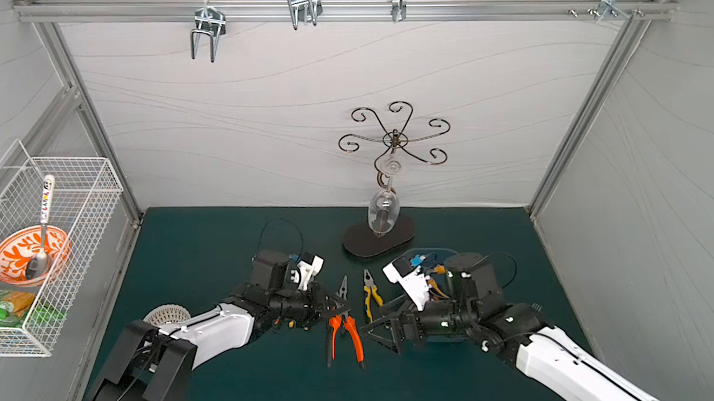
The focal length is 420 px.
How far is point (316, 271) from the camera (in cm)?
86.7
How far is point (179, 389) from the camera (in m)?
0.488
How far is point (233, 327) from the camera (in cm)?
62.3
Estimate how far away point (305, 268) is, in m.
0.859
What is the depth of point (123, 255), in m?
1.198
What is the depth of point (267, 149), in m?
1.111
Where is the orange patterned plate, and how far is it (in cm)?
(10, 257), 68.4 cm
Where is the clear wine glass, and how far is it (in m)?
(384, 209), 0.980 m
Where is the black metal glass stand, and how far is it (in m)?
(361, 242), 1.152 m
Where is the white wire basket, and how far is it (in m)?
(10, 270), 0.677 m
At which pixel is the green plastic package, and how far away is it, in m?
(17, 307), 0.569 m
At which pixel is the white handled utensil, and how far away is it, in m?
(43, 257), 0.684 m
